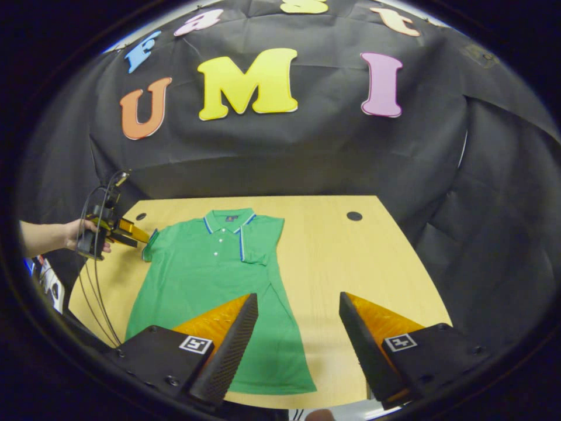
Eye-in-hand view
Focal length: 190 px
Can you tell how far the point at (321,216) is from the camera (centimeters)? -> 60.3 centimeters
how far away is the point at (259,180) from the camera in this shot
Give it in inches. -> 27.7 inches
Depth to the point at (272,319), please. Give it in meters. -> 0.297 meters
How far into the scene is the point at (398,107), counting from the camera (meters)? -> 0.453 meters
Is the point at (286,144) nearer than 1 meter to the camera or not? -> yep
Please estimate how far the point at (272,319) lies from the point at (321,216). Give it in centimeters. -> 40.0 centimeters
